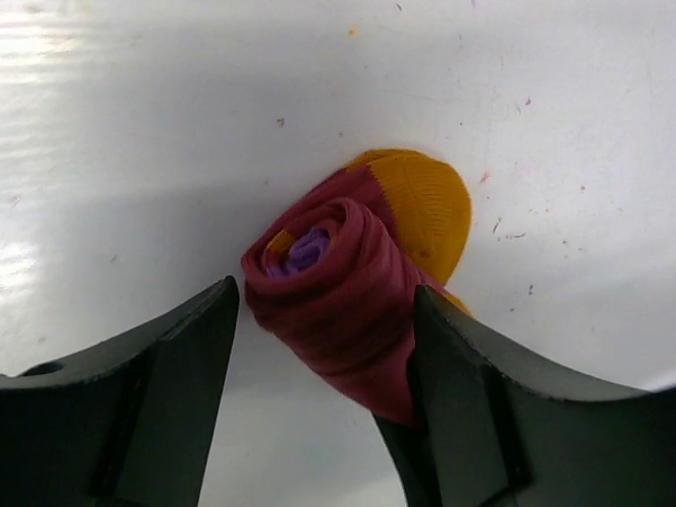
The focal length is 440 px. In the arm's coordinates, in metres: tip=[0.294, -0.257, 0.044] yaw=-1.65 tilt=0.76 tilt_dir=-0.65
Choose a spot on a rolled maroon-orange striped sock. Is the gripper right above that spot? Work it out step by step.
Rolled maroon-orange striped sock: pixel (344, 270)
Spot straight below the gripper: (325, 291)
Gap right in the picture ≈ 0.005 m
Gap up in the picture ≈ 0.008 m
Picture right, in the arm's axes = (cos(yaw), sin(yaw)) = (cos(-1.65), sin(-1.65)) = (-0.079, -0.997)
Picture up, in the arm's axes = (-sin(yaw), cos(yaw)) = (0.997, -0.079)
Move = gap right × picture right + gap up × picture up = 0.005 × (-0.079, -0.997) + 0.008 × (0.997, -0.079) = (0.008, -0.006) m
New position = tip + move = (0.294, -0.257) + (0.008, -0.006) = (0.302, -0.263) m
Distance to move = √(0.008² + (-0.006)²) = 0.010 m
Lined up (within 0.02 m)? 0.010 < 0.02, so yes
